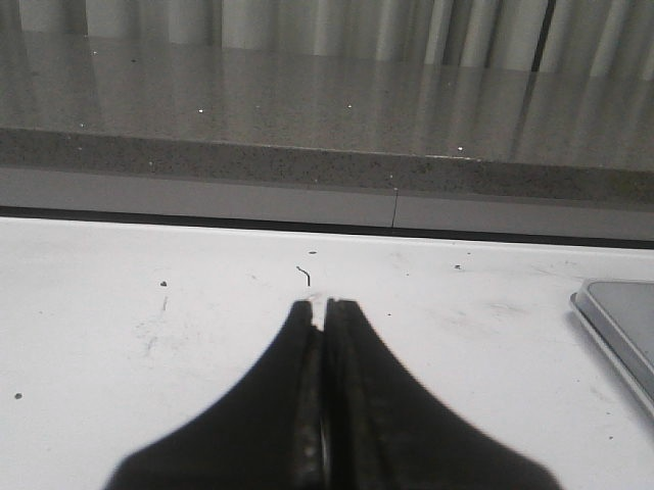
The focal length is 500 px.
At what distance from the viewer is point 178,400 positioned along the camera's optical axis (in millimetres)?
325

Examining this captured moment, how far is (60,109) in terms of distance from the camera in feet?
1.844

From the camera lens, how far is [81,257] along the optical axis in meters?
0.469

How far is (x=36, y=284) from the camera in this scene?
1.403 feet

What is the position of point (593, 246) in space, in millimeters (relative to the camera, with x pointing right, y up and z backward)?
(301, -27, -572)

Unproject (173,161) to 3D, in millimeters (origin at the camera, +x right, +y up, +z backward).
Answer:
(-157, 62, -511)

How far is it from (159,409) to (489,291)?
0.304 meters

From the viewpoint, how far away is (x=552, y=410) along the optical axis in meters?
0.340

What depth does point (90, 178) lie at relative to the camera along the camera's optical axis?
52.2 cm

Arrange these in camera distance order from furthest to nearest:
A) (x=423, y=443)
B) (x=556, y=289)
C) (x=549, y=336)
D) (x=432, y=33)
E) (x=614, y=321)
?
(x=432, y=33)
(x=556, y=289)
(x=549, y=336)
(x=614, y=321)
(x=423, y=443)

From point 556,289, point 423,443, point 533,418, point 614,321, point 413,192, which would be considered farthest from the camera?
point 413,192

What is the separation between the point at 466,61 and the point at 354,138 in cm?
68.3

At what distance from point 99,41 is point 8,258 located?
722 mm

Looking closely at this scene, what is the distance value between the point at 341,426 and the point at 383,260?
1.405 feet

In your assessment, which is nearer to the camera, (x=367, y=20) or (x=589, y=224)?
(x=589, y=224)

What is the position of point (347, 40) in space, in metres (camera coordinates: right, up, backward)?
(0.045, 0.406, -1.121)

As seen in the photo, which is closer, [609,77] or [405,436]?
[405,436]

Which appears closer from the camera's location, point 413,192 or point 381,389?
point 381,389

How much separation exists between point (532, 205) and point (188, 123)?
38.8 cm

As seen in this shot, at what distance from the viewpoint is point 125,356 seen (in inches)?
14.05

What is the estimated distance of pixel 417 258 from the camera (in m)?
0.515

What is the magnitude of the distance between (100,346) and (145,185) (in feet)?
0.687

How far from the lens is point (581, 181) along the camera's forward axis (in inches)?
20.79
